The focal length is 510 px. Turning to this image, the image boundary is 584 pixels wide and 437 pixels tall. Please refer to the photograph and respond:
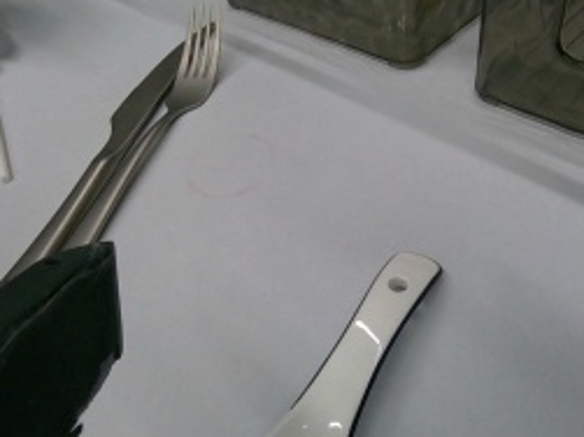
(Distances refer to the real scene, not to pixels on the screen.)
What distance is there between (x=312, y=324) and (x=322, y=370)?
0.075 feet

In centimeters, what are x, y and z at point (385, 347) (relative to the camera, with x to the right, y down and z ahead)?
(2.7, 3.8, 14.7)

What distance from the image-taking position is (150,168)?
234 millimetres

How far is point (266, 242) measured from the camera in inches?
7.59

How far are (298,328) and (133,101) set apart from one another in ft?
0.541

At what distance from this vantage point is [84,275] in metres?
0.077

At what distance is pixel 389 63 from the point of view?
0.819ft

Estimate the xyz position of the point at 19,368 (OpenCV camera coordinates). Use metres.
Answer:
(-0.033, 0.018, 0.062)

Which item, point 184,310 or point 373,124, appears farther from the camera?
point 373,124

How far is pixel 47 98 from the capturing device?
29.2 cm

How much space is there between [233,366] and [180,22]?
0.239 metres

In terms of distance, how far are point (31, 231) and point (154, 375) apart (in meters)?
0.100

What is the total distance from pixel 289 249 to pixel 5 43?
0.940ft

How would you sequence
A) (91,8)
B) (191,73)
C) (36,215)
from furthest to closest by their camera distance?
(91,8)
(191,73)
(36,215)

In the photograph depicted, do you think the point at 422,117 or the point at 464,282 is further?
the point at 422,117

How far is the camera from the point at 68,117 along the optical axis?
0.275 meters

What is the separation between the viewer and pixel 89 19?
349 mm

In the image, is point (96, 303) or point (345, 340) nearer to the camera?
point (96, 303)

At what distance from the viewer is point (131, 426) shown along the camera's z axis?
0.156m

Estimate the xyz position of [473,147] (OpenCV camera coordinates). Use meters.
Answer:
(0.074, -0.029, 0.203)

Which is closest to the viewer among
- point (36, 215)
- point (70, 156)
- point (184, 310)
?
point (184, 310)

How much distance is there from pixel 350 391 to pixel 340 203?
0.262 ft

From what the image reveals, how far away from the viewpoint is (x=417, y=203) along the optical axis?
0.190m
